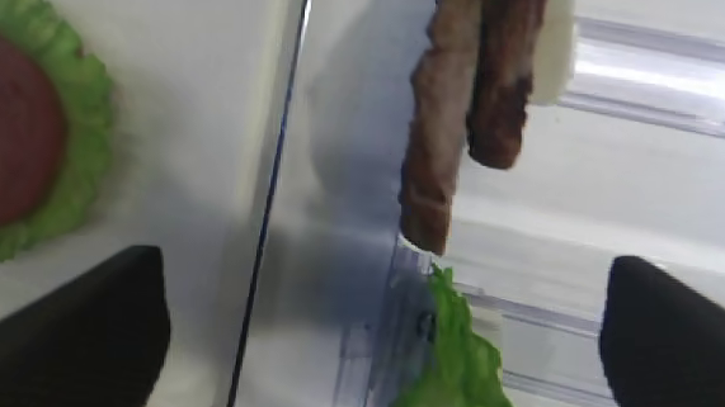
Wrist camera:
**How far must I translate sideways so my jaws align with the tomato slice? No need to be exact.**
14 centimetres left, more or less.

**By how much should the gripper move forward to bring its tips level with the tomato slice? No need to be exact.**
13 centimetres.

